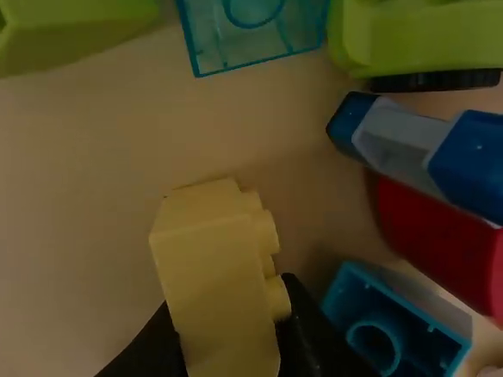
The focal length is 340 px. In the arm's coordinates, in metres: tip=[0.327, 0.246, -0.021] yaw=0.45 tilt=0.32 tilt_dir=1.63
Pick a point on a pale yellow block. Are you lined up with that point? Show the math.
Pale yellow block: at (214, 265)
Going straight down, the gripper lands at: (236, 295)
Gap right in the picture ≈ -0.007 m
Gap up in the picture ≈ 0.021 m
Picture right, in the arm's axes = (cos(yaw), sin(yaw)) = (cos(0.45), sin(0.45)) = (0.900, 0.435)
Picture up, in the arm's axes = (-sin(yaw), cos(yaw)) = (-0.435, 0.900)
Move = gap right × picture right + gap up × picture up = -0.007 × (0.900, 0.435) + 0.021 × (-0.435, 0.900) = (-0.015, 0.016) m
New position = tip + move = (0.327, 0.246) + (-0.015, 0.016) = (0.312, 0.262) m
Distance to move = √((-0.015)² + 0.016²) = 0.022 m
Lined up (within 0.02 m)? 0.022 ≥ 0.02, so no
